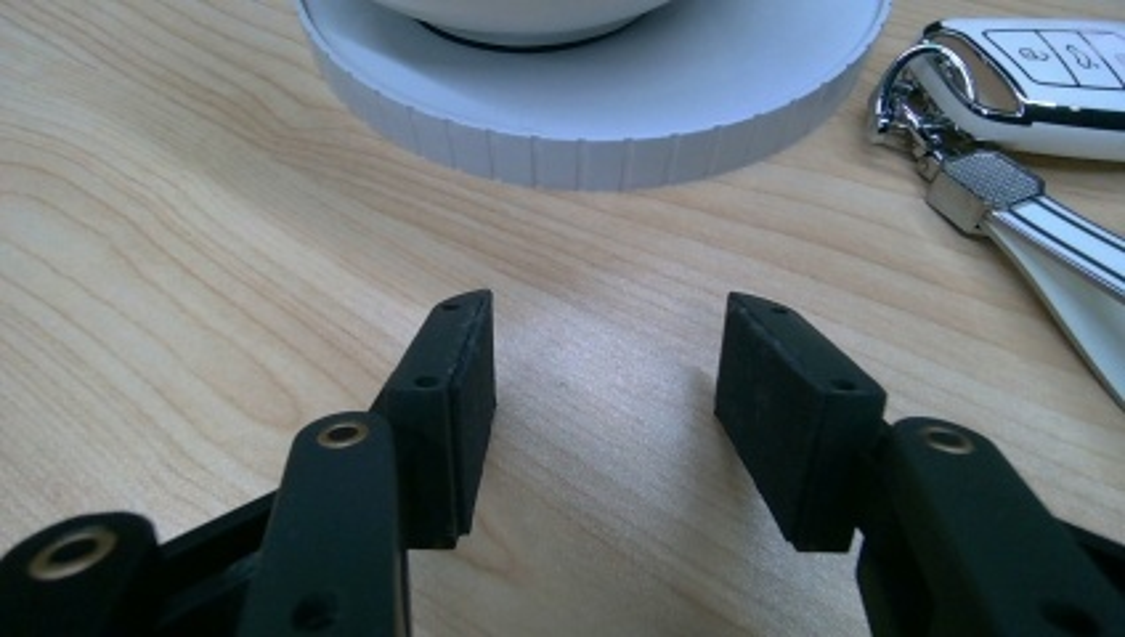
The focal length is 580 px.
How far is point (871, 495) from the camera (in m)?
0.069
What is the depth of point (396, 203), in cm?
13.4
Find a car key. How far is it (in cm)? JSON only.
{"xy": [1036, 62], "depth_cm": 12.9}
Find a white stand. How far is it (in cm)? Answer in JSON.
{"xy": [598, 131], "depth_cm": 12.5}
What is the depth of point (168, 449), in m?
0.105
